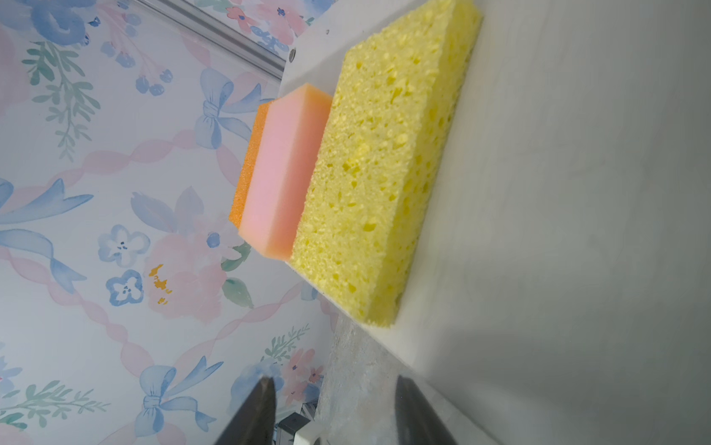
Input: Straight-line distance, the surface at (140, 26) to the surface at (436, 272)?
A: 64.4 cm
B: 223.4 cm
C: 120.0 cm
Output: A
Input: Which one is more distant from the lens: the surface at (282, 149) or the surface at (187, 224)?
A: the surface at (282, 149)
B: the surface at (187, 224)
Output: B
Input: depth from camera for the surface at (100, 382)
A: 11.1 cm
B: 22.9 cm
C: 47.3 cm
D: 5.4 cm
Output: C
Input: how far away is the surface at (81, 87) from the camera in this shot
A: 43.4 cm
B: 23.1 cm
Output: A
Input: What's the camera depth reading for the surface at (140, 26)?
A: 87.7 cm
B: 47.7 cm
Output: B
Input: The surface at (436, 272) — depth?
A: 48.1 cm
B: 22.5 cm
C: 10.5 cm
D: 4.9 cm
Output: C
Input: How far does the camera sit from the surface at (451, 199)?
A: 17.2 cm
B: 27.6 cm
C: 6.7 cm
D: 10.7 cm
Output: D
